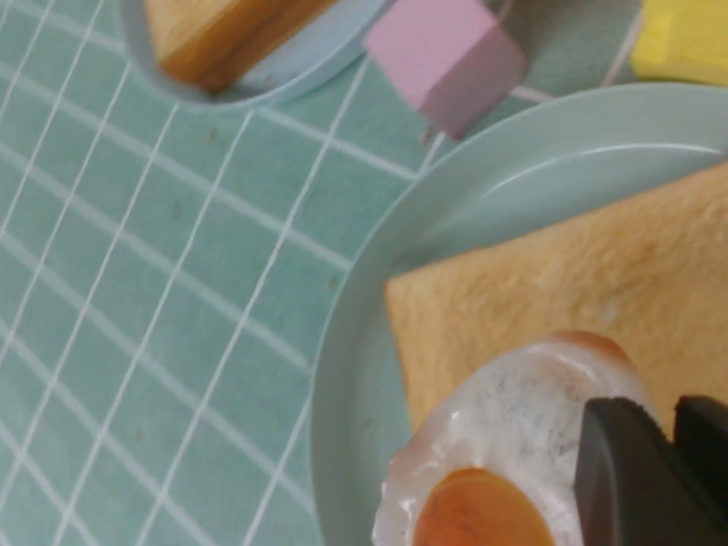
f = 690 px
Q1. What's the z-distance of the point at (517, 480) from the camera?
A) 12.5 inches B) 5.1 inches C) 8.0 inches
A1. B

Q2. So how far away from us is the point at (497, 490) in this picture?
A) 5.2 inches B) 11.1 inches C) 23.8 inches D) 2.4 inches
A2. A

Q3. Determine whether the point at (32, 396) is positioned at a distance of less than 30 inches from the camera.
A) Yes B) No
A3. A

